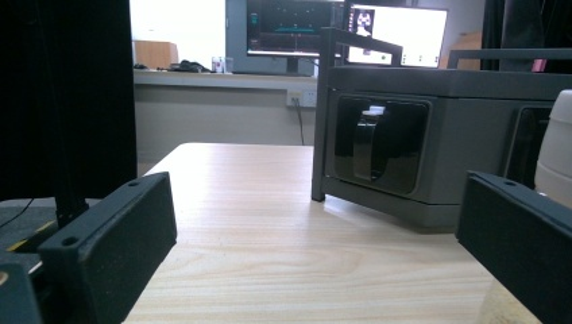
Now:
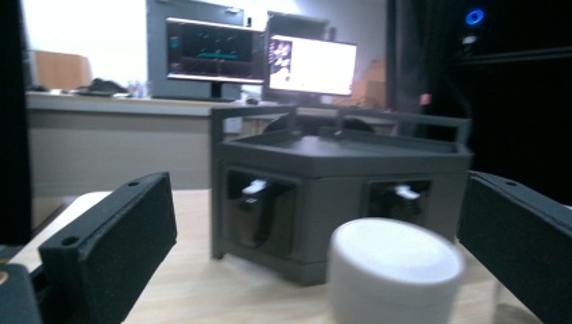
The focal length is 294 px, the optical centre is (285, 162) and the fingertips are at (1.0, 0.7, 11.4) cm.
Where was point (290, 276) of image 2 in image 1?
[408, 219]
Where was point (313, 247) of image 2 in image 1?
[442, 184]
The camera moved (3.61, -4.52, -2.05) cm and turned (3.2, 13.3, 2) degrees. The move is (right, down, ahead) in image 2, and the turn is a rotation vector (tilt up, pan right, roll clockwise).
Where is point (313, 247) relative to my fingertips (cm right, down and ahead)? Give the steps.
In image 1: (442, 184)
Lens distortion: small
Corrected for the turn = (442, 184) rotated by (-3.2, -13.3, -2) degrees = (364, 194)
Parallax in y = 194 - 247 = -53 px
Pixels from centre = 194 - 162 = 32 px
Depth = (focal length × move down - pixels from centre × move ahead) / parallax = (294 × (-4.52) - 32 × (-2.05)) / (-53) = (-1328.88 - (-65.6)) / (-53) = -1263.28 / (-53) = 23.8 cm
Right of the camera = (x - centre x) × depth / focal length = (313 - 285) × 23.8 / 294 = 2.3 cm
Down from the camera = (y - centre y) × depth / focal length = (247 - 162) × 23.8 / 294 = 6.9 cm
From the fingertips = (right, down, depth) - fingertips = (2.3, 6.9, 23.8) - (1.0, 0.7, 11.4) = (1.3, 6.2, 12.4) cm
Would the fingertips close on that exact spot? no
